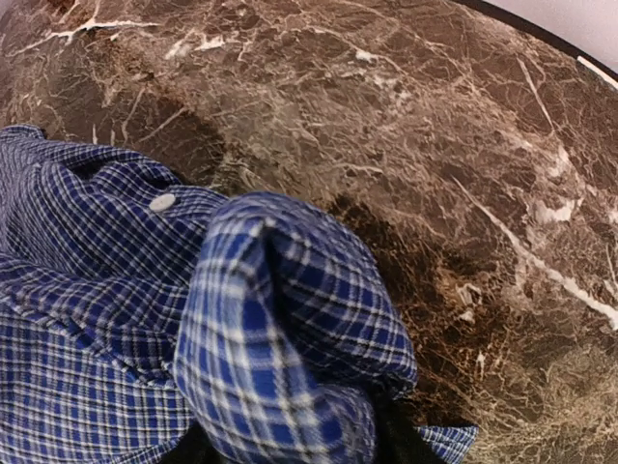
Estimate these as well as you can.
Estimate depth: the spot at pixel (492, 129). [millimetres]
Approx. 138 mm
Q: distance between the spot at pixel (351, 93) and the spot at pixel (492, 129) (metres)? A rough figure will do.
Approx. 0.07 m
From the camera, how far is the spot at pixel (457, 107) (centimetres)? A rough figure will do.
Approx. 14 cm
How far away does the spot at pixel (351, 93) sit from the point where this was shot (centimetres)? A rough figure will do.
Approx. 16 cm
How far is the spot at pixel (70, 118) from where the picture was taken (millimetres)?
Approx. 200 mm
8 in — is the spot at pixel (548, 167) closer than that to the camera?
Yes
